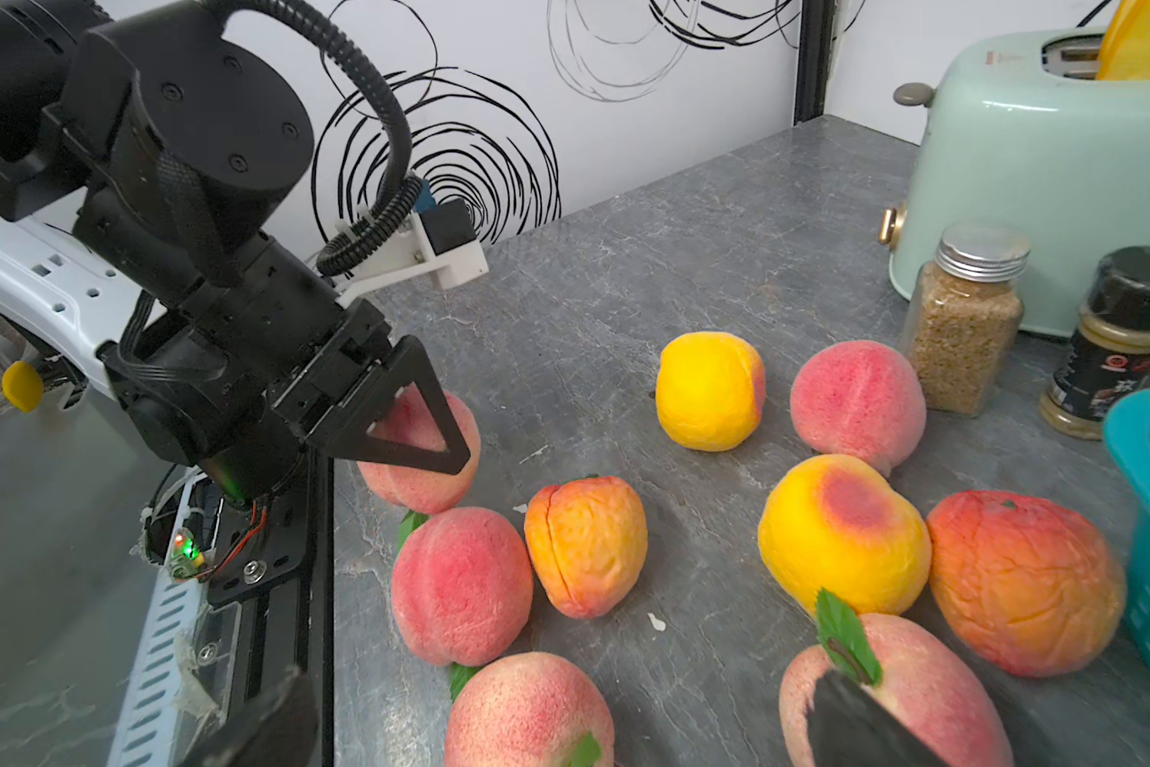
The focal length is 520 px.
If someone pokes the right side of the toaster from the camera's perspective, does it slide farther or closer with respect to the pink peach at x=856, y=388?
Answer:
Closer.
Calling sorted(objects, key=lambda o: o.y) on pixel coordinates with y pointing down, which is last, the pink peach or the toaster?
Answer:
The pink peach.
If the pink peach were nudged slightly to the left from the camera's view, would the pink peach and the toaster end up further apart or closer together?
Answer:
Further apart.
